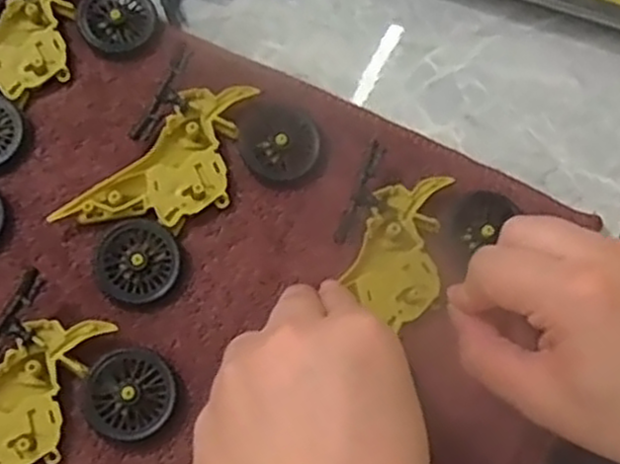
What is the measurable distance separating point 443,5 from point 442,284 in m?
0.157

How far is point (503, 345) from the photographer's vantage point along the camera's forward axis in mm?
289

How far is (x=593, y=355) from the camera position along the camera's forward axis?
10.02 inches

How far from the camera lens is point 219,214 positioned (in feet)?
1.109

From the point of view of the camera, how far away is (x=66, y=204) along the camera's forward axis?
0.328 m

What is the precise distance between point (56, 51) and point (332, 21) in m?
0.137

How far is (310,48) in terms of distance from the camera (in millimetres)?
381

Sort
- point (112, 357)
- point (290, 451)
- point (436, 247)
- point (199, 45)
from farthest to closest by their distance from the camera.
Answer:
point (199, 45), point (436, 247), point (112, 357), point (290, 451)

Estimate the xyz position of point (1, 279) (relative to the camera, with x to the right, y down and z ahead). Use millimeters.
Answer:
(-133, 21, 319)

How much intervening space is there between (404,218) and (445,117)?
67mm

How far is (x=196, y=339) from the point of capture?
0.317 m

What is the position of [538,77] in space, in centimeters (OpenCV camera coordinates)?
(11.4, -7.7, 38.6)

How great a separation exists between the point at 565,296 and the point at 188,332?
0.496ft

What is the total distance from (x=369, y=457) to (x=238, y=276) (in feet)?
0.438

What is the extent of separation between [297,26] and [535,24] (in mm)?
122

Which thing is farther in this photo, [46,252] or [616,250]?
[46,252]

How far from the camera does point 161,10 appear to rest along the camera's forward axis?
1.245ft

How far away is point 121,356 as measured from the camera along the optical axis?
30.2cm

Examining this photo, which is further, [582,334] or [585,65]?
[585,65]

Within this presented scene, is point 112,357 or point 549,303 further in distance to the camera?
point 112,357

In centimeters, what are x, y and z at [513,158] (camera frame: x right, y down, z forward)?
(9.7, -3.5, 36.6)

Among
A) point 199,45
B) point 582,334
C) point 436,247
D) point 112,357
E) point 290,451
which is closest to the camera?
point 290,451

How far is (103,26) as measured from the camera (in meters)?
0.366
